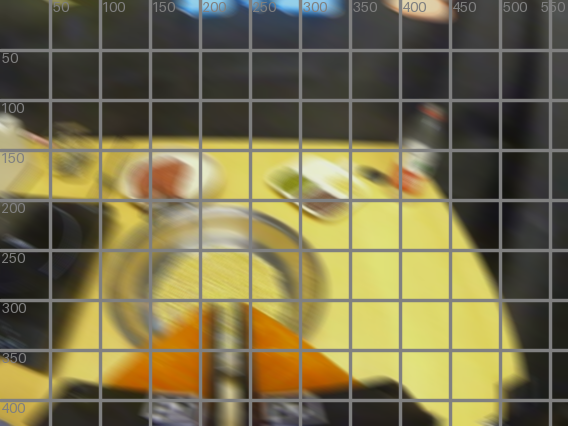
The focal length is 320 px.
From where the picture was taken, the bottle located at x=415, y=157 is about 0.531 meters away.
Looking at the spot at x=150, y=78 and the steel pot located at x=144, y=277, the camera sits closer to the steel pot located at x=144, y=277.
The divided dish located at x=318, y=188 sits 0.609 meters from the camera.
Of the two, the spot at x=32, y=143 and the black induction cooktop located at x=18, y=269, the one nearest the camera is the black induction cooktop located at x=18, y=269.
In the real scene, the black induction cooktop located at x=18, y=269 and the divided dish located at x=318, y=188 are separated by 0.552 meters, point to point.
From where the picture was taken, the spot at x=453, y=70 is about 0.680 meters away.
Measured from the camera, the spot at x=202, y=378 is 0.086 meters away.
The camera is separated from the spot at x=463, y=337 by 0.377 meters.
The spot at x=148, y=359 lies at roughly 0.092 meters from the camera.
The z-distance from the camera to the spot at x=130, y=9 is 0.485 meters.
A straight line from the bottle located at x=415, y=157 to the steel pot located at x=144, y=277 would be 0.505 meters long.
